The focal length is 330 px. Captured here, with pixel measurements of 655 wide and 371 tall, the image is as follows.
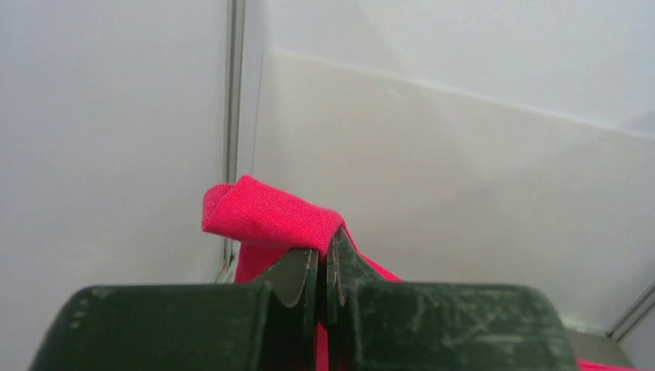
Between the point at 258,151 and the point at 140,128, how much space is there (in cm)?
40.1

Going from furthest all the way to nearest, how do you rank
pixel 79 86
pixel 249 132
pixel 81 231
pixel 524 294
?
pixel 249 132
pixel 81 231
pixel 79 86
pixel 524 294

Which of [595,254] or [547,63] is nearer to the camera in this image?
[547,63]

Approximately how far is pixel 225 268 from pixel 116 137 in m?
0.638

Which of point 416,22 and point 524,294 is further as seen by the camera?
point 416,22

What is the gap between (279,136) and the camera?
84.4 centimetres

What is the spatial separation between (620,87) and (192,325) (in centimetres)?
95.2

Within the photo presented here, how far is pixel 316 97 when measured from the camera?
790 millimetres

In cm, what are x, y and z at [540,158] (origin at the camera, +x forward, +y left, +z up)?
(79.3, -51.0, 6.6)

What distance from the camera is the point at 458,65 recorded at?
28.36 inches

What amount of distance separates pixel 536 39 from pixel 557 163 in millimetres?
298

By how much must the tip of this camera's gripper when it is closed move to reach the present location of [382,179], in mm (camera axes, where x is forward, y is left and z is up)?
(717, -146, 36)

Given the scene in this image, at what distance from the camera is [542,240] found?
0.893 meters

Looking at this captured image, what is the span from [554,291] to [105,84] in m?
1.169

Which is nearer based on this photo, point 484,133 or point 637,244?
point 484,133

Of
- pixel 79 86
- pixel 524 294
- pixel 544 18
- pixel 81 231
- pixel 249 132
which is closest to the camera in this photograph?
pixel 524 294

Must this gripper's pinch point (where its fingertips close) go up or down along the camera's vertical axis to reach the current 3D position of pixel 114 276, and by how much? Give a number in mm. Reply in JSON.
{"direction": "down", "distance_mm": 115}

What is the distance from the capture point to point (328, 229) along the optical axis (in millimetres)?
121

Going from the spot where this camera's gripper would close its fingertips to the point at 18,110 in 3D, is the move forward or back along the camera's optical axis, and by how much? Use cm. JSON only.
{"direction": "forward", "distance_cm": 14.7}

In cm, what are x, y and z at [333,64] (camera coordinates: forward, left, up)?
(75.1, -1.3, 27.4)

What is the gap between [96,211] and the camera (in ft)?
1.393

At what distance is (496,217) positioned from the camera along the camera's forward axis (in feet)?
2.879

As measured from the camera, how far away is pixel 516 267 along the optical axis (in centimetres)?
94.0

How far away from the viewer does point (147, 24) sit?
0.446 meters

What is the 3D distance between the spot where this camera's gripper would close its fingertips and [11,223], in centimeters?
33.8

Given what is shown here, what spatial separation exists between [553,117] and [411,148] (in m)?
0.319

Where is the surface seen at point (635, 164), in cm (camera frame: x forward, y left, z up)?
(77.3, -72.0, 5.2)
